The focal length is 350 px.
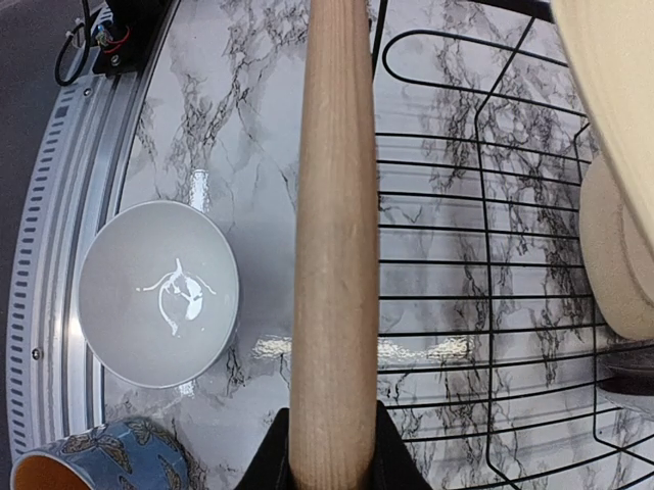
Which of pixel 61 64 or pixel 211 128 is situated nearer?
pixel 211 128

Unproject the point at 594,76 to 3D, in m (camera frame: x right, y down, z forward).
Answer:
(0.079, -0.048, 0.072)

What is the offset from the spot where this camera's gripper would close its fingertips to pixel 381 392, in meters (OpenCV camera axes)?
(0.045, 0.062, 0.153)

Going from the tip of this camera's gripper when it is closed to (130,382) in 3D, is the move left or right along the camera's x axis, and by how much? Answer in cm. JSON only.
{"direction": "left", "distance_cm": 11.9}

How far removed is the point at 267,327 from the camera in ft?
0.85

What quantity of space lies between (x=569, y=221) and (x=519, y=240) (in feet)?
0.23

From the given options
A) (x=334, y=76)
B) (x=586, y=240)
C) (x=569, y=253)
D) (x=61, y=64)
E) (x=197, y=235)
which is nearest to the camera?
(x=334, y=76)

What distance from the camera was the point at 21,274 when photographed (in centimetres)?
26.0

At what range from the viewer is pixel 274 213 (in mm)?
279

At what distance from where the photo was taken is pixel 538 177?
0.29 m

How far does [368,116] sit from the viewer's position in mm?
76

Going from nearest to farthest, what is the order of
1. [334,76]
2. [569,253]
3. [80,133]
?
[334,76], [569,253], [80,133]

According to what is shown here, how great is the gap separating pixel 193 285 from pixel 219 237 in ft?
0.22

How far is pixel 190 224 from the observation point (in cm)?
22.1

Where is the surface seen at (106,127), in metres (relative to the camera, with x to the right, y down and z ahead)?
(-0.214, -0.117, 0.299)

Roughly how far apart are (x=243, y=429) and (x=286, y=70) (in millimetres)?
320

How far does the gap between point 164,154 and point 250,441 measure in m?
0.25

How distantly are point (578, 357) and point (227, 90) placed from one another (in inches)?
16.46

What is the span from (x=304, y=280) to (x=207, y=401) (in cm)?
22.4

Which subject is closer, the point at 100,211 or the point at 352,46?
the point at 352,46

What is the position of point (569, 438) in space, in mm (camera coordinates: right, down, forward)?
(233, 182, 234)

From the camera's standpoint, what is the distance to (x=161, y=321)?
24.9 centimetres

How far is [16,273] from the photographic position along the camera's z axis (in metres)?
0.26

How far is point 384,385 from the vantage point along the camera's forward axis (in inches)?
9.78

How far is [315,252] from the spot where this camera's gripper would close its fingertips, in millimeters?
56

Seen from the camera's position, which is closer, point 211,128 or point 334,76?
point 334,76

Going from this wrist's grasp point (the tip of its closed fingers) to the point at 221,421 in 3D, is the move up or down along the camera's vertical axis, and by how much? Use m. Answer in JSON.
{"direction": "down", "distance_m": 0.085}
